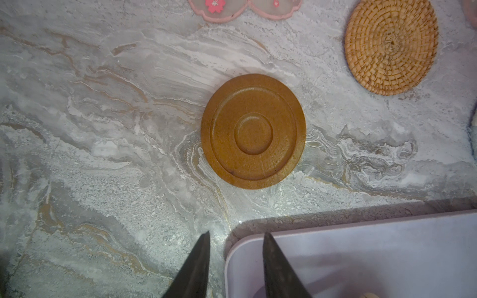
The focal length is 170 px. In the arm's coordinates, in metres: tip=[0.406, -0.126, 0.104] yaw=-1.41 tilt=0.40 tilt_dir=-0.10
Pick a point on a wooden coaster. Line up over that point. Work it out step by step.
Wooden coaster: pixel (254, 126)
Where the gripper would land: (227, 188)
Gap right in the picture ≈ 0.028 m
Gap up in the picture ≈ 0.063 m
Picture right, in the arm's axes = (cos(yaw), sin(yaw)) = (cos(-1.41), sin(-1.41)) = (0.160, -0.987)
Picture up, in the arm's axes = (-sin(yaw), cos(yaw)) = (0.987, 0.160)
Move = gap right · picture right + gap up · picture up = 0.028 · (0.160, -0.987) + 0.063 · (0.987, 0.160) = (0.067, -0.018) m
Goal = tip + move = (0.406, -0.126) + (0.067, -0.018) = (0.473, -0.144) m
Distance to move = √(0.067² + (-0.018)²) = 0.069 m
Lined up already (within 0.02 m)? 0.069 ≥ 0.02, so no
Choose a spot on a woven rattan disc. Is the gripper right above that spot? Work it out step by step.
Woven rattan disc: pixel (391, 30)
Where the gripper would land: (227, 188)
Gap right in the picture ≈ 0.177 m
Gap up in the picture ≈ 0.160 m
Picture right, in the arm's axes = (cos(yaw), sin(yaw)) = (cos(-1.41), sin(-1.41)) = (0.160, -0.987)
Picture up, in the arm's axes = (-sin(yaw), cos(yaw)) = (0.987, 0.160)
Move = gap right · picture right + gap up · picture up = 0.177 · (0.160, -0.987) + 0.160 · (0.987, 0.160) = (0.186, -0.149) m
Goal = tip + move = (0.406, -0.126) + (0.186, -0.149) = (0.592, -0.275) m
Distance to move = √(0.186² + (-0.149)²) = 0.238 m
Lined up (within 0.02 m)? 0.238 ≥ 0.02, so no
